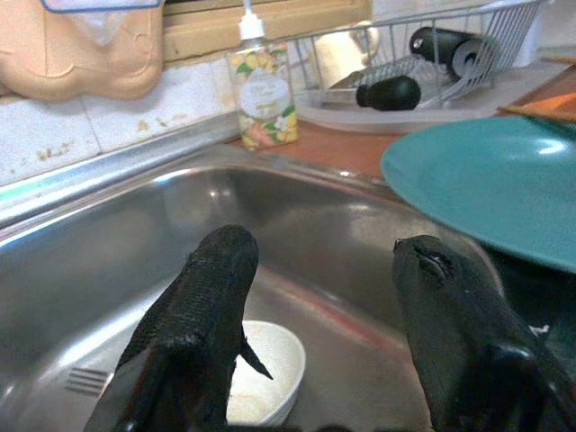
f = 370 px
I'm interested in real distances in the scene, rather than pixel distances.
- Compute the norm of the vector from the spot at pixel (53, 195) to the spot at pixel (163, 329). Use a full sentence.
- The spot at pixel (163, 329) lies at a distance from the spot at pixel (53, 195) of about 41.0 cm.
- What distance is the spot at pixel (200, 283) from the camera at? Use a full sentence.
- The range from the camera to the spot at pixel (200, 283) is 7.2 cm.
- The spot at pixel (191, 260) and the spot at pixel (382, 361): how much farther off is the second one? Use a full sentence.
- Along the viewing axis, the spot at pixel (382, 361) lies beyond the spot at pixel (191, 260) by 25.3 cm.
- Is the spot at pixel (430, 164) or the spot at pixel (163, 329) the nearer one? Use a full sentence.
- Of the two, the spot at pixel (430, 164) and the spot at pixel (163, 329), the one nearest the camera is the spot at pixel (163, 329).
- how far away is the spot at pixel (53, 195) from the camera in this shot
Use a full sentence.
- By my estimate, the spot at pixel (53, 195) is 39.3 cm from the camera.
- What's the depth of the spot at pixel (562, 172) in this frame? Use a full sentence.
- In this image, the depth of the spot at pixel (562, 172) is roughly 27.0 cm.
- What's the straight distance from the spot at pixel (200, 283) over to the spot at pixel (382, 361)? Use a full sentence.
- A string stretched from the spot at pixel (200, 283) to the spot at pixel (382, 361) would measure 30.8 cm.
